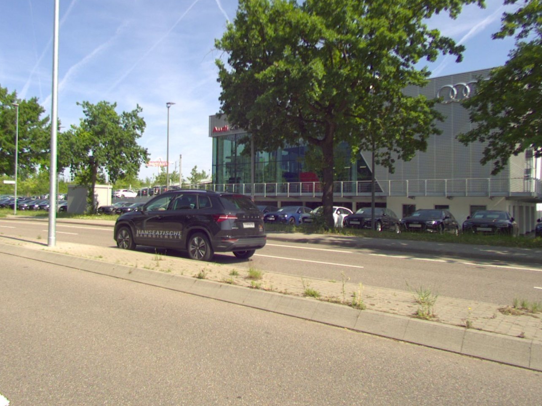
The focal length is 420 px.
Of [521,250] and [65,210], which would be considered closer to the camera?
[521,250]

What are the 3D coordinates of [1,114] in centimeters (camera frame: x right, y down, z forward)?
(-2980, -952, 4282)

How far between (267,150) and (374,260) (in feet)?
33.9

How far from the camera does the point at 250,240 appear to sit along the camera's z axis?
816 centimetres

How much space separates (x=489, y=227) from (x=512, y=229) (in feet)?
6.24

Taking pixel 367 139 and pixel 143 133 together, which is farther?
pixel 143 133

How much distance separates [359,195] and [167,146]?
1705 centimetres

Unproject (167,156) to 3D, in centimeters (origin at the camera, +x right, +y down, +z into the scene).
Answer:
(-745, -323, 2952)

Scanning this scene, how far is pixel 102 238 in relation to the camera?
14.9m

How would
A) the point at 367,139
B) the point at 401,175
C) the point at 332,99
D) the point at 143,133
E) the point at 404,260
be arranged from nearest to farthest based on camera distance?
the point at 404,260, the point at 332,99, the point at 367,139, the point at 143,133, the point at 401,175

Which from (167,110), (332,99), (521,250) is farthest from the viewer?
(167,110)

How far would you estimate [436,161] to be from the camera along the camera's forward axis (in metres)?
35.3

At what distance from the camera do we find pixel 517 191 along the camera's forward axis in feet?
102

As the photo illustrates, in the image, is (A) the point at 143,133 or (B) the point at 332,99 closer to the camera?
(B) the point at 332,99

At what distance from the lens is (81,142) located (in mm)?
28731

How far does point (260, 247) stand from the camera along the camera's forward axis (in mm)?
8138

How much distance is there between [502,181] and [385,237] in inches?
785

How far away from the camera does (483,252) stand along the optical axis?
1332cm

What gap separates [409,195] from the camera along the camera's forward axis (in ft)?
114

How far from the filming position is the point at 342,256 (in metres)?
11.9

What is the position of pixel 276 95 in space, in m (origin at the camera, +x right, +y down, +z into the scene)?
(0.18, -3.90, 15.70)

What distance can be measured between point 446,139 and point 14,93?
45.2 m

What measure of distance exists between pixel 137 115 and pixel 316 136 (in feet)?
54.5
